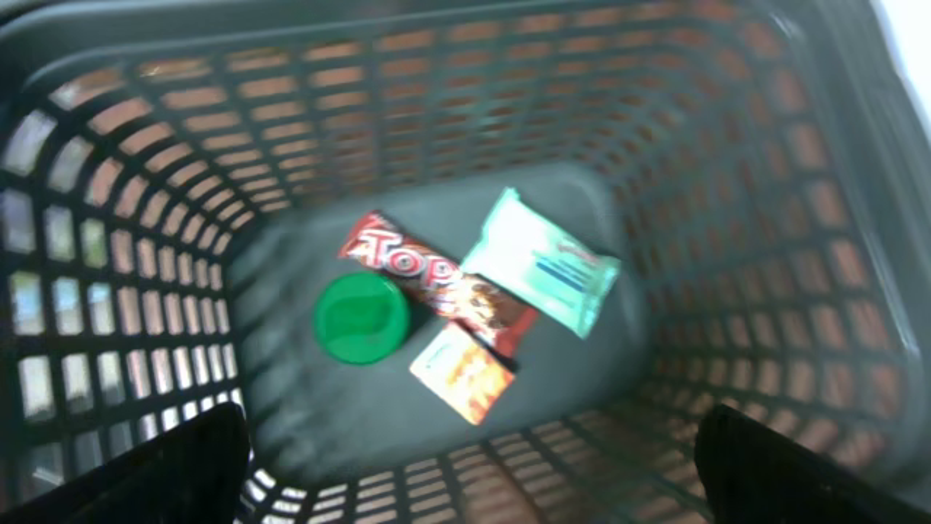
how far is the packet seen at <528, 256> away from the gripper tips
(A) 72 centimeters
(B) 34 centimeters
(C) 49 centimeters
B

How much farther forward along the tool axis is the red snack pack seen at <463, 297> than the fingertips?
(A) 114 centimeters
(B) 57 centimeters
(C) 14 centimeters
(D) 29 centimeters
D

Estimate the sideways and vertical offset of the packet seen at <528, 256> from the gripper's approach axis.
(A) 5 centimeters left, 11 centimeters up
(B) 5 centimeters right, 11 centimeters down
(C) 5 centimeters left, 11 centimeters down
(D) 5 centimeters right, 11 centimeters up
B

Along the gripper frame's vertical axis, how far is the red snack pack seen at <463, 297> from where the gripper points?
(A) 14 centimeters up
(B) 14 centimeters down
B

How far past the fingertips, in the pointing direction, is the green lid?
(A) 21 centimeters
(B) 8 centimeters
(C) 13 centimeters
A

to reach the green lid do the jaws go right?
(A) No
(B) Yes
A

